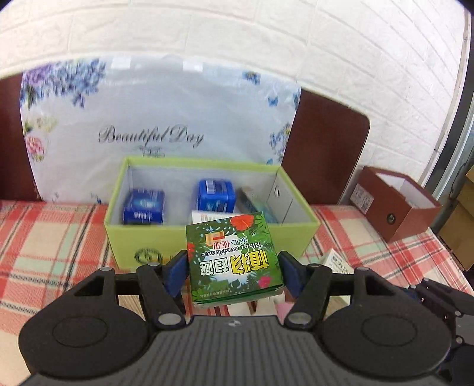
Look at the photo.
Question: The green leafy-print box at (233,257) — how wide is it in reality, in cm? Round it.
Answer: Around 5 centimetres, I'd say.

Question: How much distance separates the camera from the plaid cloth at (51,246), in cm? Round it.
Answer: I'd say 25 centimetres.

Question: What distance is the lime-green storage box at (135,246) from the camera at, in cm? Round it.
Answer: Estimated at 23 centimetres.

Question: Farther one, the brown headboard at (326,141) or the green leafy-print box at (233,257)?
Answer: The brown headboard is more distant.

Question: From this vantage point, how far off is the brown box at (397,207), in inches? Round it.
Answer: The brown box at (397,207) sits about 16 inches away.

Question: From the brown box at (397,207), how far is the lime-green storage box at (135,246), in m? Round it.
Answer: Somewhere around 0.51 metres.

